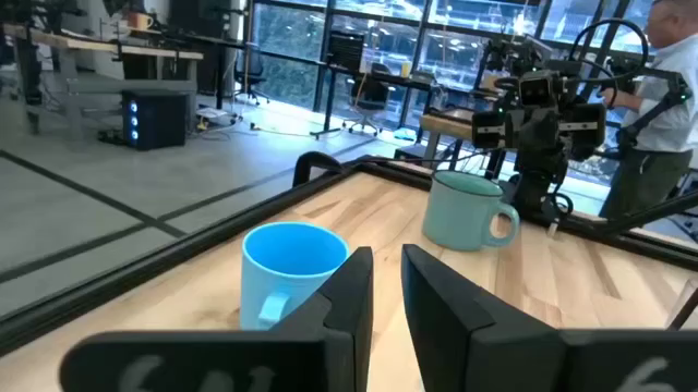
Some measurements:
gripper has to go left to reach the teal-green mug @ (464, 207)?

No

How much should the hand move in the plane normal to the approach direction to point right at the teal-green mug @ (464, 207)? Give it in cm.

Right: 15 centimetres / down: 13 centimetres

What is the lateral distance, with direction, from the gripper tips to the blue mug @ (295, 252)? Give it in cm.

Left: 6 centimetres

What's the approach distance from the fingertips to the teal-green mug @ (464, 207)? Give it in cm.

38 centimetres

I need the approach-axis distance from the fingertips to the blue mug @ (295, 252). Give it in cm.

20 centimetres

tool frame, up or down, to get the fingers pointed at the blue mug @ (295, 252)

Down

